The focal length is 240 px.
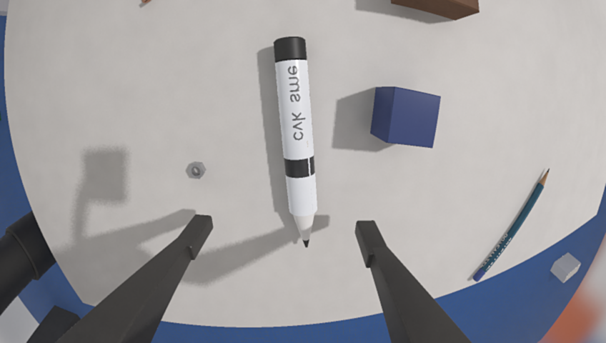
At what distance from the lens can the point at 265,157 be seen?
5.72 inches

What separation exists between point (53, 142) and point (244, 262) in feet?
0.676

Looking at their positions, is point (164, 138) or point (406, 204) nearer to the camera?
point (164, 138)

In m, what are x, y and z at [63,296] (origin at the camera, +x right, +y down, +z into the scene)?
(-2.172, 1.133, 1.191)

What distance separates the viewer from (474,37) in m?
0.122

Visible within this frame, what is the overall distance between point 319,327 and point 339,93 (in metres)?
1.449

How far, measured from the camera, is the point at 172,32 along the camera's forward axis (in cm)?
11.7

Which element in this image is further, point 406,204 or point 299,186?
point 406,204

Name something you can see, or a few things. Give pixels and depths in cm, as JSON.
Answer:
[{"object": "block", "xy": [405, 116], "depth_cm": 11.2}, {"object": "nut", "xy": [193, 171], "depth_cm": 14.3}, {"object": "marker", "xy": [296, 130], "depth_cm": 12.3}, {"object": "pencil", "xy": [512, 229], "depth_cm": 17.2}]

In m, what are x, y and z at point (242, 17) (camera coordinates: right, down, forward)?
(-0.035, -0.089, 0.117)

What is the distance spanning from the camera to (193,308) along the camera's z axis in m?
0.189

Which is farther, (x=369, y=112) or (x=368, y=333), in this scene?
(x=368, y=333)

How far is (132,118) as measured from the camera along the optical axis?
13.2cm

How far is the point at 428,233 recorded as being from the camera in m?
0.170

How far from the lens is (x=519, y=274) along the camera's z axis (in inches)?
49.12

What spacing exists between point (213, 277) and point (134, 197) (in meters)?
0.089

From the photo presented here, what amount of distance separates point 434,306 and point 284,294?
0.466 feet

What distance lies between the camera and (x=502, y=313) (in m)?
1.428
